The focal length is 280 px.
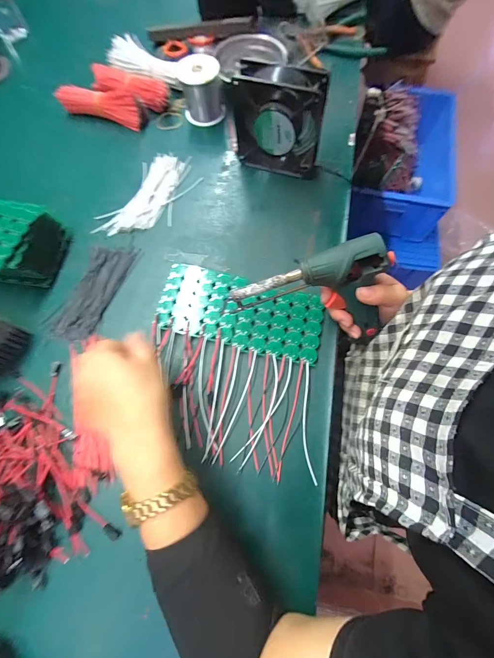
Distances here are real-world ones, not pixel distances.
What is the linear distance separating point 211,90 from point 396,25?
2.442ft

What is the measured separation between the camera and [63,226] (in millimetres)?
449

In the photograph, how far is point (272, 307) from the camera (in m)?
0.380

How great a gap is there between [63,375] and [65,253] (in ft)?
0.608

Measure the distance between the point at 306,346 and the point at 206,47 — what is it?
1.994ft

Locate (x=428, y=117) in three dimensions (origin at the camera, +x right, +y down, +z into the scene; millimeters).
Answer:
(654, -751, 1054)

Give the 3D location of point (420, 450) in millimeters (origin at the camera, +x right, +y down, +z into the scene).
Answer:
(113, 80, 177)

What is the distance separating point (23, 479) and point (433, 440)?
391 mm

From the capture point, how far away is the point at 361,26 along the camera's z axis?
0.597 metres

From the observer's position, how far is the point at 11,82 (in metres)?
0.600

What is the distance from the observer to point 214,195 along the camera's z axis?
0.468 meters

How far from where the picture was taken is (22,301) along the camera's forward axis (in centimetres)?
40.1

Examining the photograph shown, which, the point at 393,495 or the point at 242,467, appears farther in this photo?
the point at 242,467

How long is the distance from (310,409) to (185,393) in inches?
6.00

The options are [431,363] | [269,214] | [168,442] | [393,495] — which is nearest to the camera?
[393,495]

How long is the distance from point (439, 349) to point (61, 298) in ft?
1.476

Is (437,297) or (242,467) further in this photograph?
(242,467)

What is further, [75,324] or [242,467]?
[75,324]

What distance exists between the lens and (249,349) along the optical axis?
36.0cm

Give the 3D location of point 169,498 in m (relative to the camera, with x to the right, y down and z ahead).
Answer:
(-0.061, 0.136, 0.221)

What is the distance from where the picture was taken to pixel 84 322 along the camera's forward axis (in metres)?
0.390

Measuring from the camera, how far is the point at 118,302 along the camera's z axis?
401 millimetres

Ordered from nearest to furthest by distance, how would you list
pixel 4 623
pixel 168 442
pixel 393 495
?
pixel 393 495 < pixel 168 442 < pixel 4 623
